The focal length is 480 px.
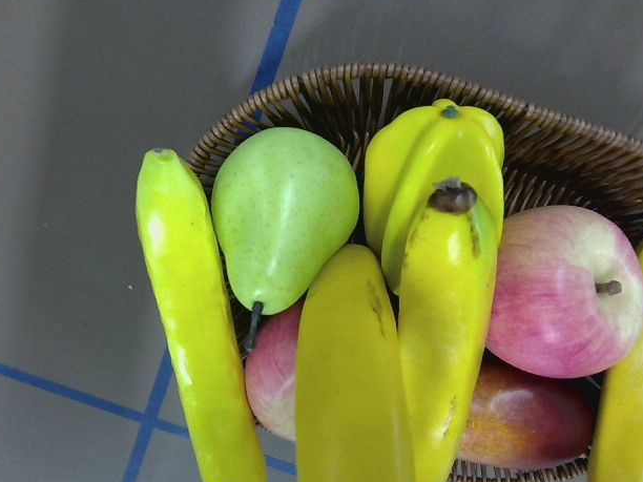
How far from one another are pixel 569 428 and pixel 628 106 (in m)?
0.17

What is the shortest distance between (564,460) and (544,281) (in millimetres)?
124

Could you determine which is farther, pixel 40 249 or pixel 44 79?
pixel 40 249

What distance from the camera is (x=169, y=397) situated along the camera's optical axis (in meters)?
0.35

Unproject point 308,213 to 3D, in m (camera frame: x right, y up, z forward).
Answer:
(-0.006, 0.012, 0.214)

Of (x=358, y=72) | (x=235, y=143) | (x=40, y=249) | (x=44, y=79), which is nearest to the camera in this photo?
(x=358, y=72)

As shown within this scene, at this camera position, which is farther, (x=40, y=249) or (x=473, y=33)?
(x=40, y=249)

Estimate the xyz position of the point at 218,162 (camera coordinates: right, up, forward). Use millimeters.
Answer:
(-53, 40, 246)

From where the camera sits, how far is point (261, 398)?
244mm

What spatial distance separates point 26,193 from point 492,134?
0.27 meters

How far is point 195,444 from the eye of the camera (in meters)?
0.25

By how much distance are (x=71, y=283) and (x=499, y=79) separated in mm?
286

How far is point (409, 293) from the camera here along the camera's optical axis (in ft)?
0.62

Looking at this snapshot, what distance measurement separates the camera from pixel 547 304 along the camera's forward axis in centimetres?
20.7

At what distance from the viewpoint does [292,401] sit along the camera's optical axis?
23.9 cm

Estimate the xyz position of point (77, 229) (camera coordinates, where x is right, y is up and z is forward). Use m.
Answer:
(-0.152, 0.007, 0.301)

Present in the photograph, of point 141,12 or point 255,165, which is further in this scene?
point 141,12

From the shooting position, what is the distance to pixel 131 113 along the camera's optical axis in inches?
10.64

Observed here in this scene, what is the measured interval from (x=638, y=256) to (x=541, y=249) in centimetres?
6.9

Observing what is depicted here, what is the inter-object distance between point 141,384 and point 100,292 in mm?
76

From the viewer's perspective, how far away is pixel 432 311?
183 mm

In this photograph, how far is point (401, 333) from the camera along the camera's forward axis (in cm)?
19.1

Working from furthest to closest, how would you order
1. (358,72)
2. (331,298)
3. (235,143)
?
(235,143)
(358,72)
(331,298)
